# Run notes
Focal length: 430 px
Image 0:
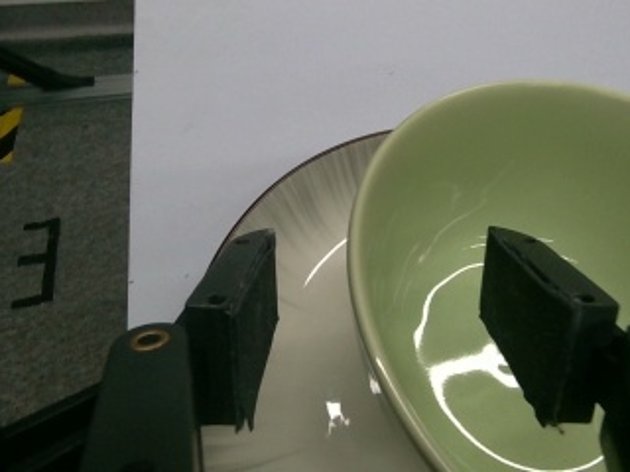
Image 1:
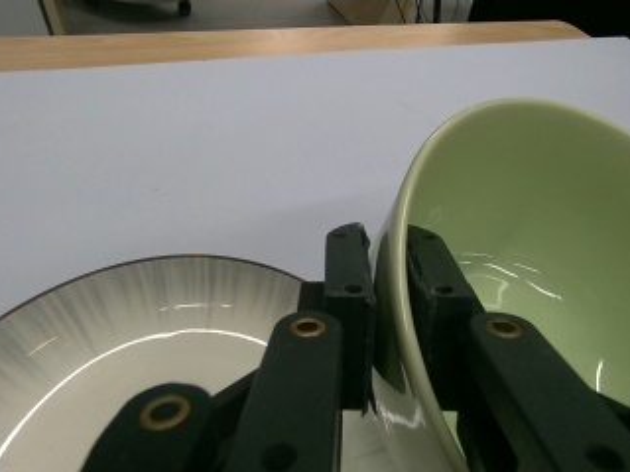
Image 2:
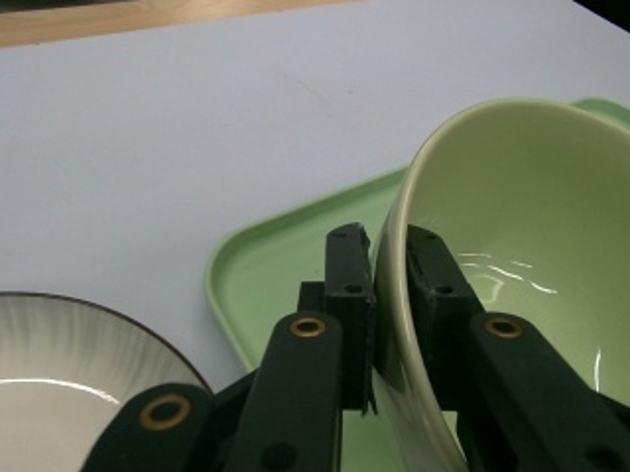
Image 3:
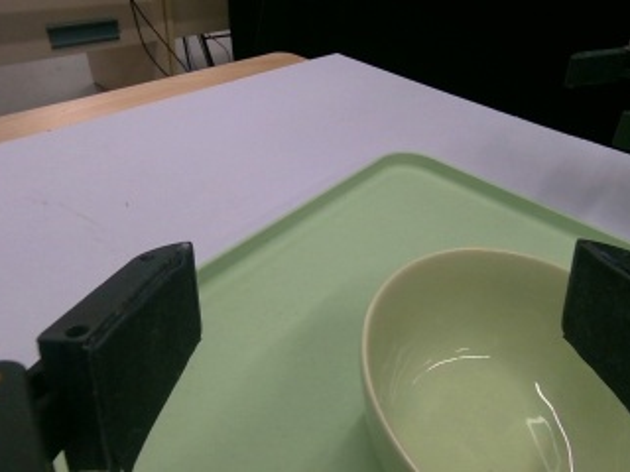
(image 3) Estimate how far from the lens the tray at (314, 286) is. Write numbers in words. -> twenty-five centimetres
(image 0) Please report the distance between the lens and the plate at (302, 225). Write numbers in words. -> fifteen centimetres
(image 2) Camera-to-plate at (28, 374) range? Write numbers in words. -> seventeen centimetres
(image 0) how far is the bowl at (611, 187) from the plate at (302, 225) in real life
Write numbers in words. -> ten centimetres
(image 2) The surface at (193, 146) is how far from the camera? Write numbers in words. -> twenty-seven centimetres
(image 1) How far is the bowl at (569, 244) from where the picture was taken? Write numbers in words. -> thirteen centimetres
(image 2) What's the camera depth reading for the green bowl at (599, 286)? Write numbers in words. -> thirteen centimetres
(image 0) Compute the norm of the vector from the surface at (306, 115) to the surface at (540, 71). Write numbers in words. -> fourteen centimetres
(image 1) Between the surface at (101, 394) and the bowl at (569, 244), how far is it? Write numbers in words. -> eighteen centimetres
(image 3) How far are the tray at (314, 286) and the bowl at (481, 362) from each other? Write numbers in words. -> ten centimetres
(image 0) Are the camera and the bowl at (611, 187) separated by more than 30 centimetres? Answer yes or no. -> no
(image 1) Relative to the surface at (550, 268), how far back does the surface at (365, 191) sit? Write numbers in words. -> fifteen centimetres
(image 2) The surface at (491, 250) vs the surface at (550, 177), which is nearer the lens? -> the surface at (550, 177)
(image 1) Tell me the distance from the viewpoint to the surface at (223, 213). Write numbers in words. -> twenty-six centimetres
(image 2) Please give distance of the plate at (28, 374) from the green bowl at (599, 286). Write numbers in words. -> twenty centimetres
